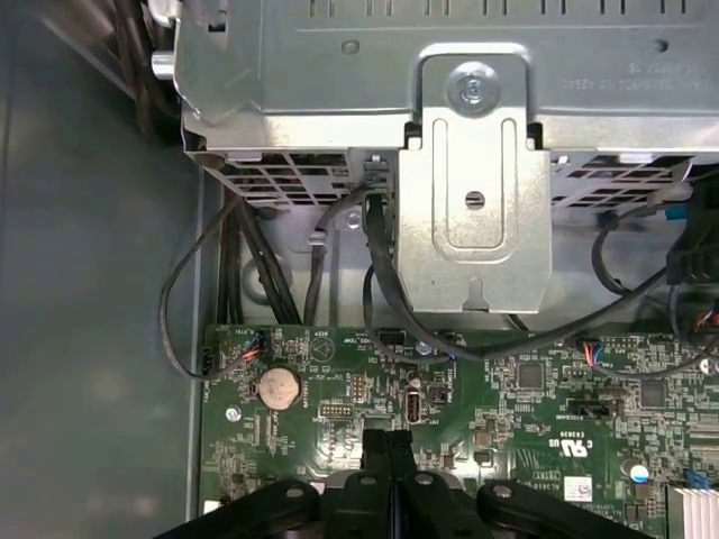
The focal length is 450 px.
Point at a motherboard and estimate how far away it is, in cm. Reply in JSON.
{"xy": [615, 448], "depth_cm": 21.1}
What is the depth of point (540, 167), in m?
0.141
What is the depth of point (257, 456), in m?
0.220
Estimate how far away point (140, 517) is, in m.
0.172
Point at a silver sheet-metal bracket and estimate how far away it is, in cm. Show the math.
Position in the image: (473, 230)
Endpoints: (473, 55), (473, 309)
Size in pixels = 309 - 55 = 254 px
True size ≈ 8.2 cm
Distance from the camera = focal length × true size / size in pixels = 450 × 8.2 / 254 = 14.5 cm
